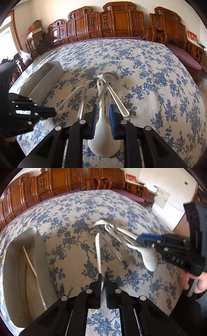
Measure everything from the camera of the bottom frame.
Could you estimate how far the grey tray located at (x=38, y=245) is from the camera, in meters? 0.119m
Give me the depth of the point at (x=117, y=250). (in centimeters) 18.1cm
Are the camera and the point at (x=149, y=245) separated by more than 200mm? nope
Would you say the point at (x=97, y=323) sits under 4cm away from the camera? nope
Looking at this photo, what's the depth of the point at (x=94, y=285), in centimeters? 8.5cm
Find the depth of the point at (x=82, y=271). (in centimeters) 14.6cm
